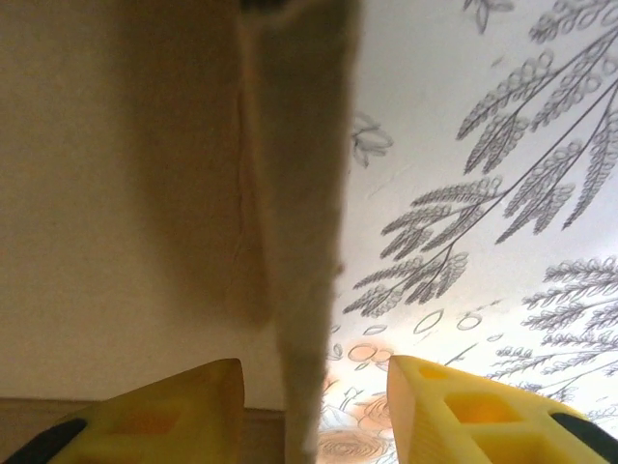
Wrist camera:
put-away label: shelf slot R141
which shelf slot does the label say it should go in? it should go in shelf slot R141.
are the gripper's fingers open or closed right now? they're open, with a gap between them.
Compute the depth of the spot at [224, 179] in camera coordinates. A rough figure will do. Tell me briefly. 3 in from the camera.
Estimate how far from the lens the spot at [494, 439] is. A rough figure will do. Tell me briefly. 2 in or so.
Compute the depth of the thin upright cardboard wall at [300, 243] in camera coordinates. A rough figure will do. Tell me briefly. Maybe 3 in.
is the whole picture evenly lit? no, the right side is bright while the left side is much dimmer.
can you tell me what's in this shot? a close view of a brown cardboard edge running between two yellow gripper fingers, with plain cardboard on the left and a white surface covered in leafy drawings on the right.
